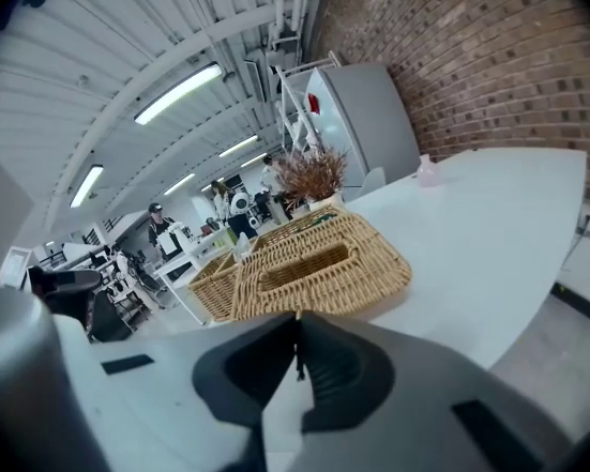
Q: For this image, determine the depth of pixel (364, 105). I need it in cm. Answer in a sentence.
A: In camera coordinates, pixel (364, 105) has a depth of 82.0cm.
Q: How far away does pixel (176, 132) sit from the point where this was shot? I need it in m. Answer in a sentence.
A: Measured from the camera, pixel (176, 132) is 2.486m away.
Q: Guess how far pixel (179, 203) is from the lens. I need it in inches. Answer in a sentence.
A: In camera coordinates, pixel (179, 203) has a depth of 168.2in.
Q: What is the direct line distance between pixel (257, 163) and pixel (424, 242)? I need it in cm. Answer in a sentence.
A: The actual distance between pixel (257, 163) and pixel (424, 242) is close to 501.5cm.
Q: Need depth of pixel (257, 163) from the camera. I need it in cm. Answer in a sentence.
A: In camera coordinates, pixel (257, 163) has a depth of 453.1cm.
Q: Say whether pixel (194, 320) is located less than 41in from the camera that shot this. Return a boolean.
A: false
